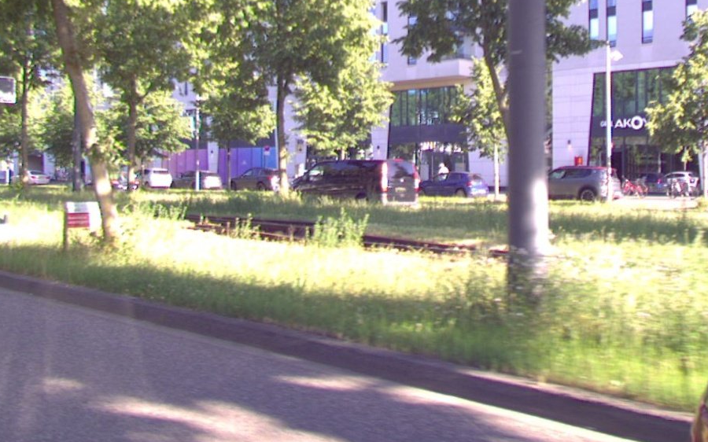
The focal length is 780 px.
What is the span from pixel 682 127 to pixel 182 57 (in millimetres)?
19644

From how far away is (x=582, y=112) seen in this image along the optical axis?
4509 centimetres

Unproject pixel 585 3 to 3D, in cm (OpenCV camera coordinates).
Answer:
(566, -515, 1842)

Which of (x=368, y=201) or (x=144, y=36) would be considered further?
(x=144, y=36)

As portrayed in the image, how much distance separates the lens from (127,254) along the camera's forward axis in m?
10.5

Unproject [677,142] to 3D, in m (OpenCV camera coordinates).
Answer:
(11.62, -2.71, 27.25)

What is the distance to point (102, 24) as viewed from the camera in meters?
29.3

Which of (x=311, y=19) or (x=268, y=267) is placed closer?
(x=268, y=267)

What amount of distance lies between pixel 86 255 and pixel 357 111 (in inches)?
1255

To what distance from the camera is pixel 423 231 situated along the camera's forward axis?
17.0 metres

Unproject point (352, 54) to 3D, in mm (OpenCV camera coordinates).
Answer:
(-4, -5023, 24069)

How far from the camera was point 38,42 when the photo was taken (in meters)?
38.5

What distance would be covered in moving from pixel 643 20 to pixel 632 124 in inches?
226

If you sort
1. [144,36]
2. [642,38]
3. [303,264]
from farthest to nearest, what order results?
[642,38] > [144,36] > [303,264]

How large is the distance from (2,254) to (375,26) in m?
14.8

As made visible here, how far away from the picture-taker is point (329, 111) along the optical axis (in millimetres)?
39689

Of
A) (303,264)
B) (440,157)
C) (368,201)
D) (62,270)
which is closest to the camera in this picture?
(62,270)

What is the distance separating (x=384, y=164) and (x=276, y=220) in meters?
35.8

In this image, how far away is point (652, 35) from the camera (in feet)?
137

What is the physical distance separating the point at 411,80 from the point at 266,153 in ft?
47.8

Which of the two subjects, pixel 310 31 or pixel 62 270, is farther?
pixel 310 31

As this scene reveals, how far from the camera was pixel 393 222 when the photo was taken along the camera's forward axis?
18.8 m

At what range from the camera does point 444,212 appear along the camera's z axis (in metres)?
19.6
